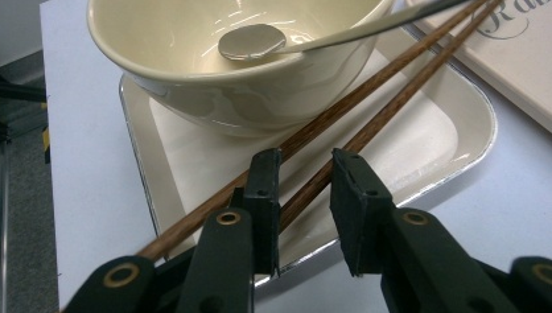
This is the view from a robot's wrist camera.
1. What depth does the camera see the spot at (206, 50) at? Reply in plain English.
The spot at (206, 50) sits about 16.2 centimeters away.
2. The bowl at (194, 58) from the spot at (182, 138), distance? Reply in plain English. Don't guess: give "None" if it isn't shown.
That's roughly 4.5 centimeters.
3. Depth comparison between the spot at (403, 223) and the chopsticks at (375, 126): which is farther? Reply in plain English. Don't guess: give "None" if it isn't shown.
The farther one is the chopsticks at (375, 126).
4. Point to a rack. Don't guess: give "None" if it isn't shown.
None
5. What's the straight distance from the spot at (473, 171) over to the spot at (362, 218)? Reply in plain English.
Approximately 8.7 centimeters.
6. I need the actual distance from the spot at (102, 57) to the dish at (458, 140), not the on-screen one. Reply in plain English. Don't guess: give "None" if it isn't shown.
Approximately 22.7 centimeters.
